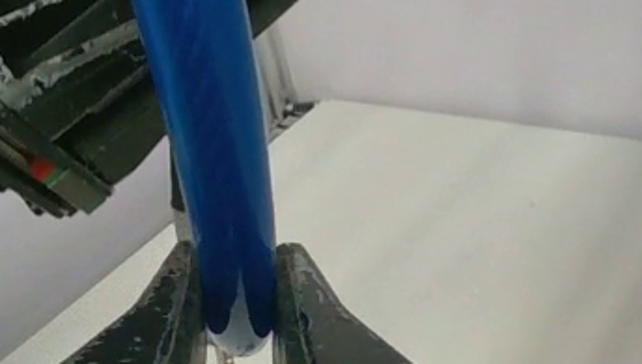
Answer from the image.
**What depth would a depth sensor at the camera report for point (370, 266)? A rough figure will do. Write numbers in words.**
Twenty-eight inches

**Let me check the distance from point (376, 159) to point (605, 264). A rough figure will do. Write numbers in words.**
Eleven inches

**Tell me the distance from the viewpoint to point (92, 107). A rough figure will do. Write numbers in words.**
Eight inches

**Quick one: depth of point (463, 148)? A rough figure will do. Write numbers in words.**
Thirty-three inches

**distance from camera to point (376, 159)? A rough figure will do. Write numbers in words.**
Thirty-three inches

